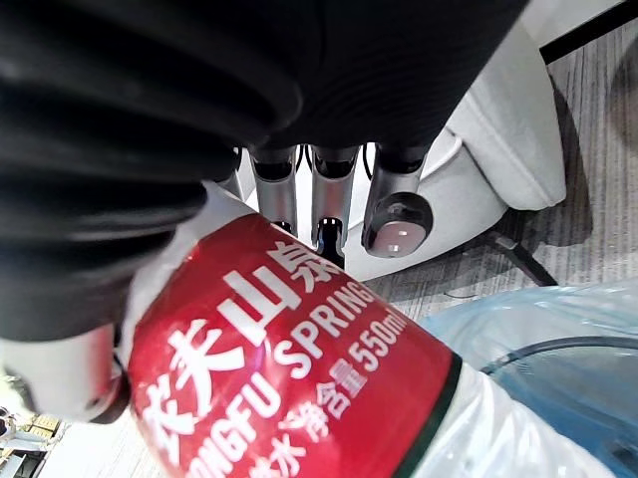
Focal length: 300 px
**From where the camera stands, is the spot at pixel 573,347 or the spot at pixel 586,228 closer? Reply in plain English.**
Of the spot at pixel 573,347 and the spot at pixel 586,228, the shallower in depth is the spot at pixel 573,347.

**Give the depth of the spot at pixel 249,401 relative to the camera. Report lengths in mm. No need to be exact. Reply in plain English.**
The range from the camera to the spot at pixel 249,401 is 61 mm.

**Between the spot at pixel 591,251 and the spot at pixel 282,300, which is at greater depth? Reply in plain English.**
When the spot at pixel 591,251 and the spot at pixel 282,300 are compared by camera distance, the farther is the spot at pixel 591,251.

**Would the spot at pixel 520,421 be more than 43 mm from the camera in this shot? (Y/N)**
Y

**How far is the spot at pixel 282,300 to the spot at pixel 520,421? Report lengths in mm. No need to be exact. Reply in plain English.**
The Euclidean distance from the spot at pixel 282,300 to the spot at pixel 520,421 measures 62 mm.

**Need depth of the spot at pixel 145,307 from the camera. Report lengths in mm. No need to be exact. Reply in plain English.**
Measured from the camera, the spot at pixel 145,307 is 69 mm away.

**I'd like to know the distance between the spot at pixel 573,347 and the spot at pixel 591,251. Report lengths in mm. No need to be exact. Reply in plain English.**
The Euclidean distance from the spot at pixel 573,347 to the spot at pixel 591,251 measures 406 mm.

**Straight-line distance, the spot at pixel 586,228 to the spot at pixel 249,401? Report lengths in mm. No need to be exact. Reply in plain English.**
The segment joining the spot at pixel 586,228 and the spot at pixel 249,401 has a length of 637 mm.

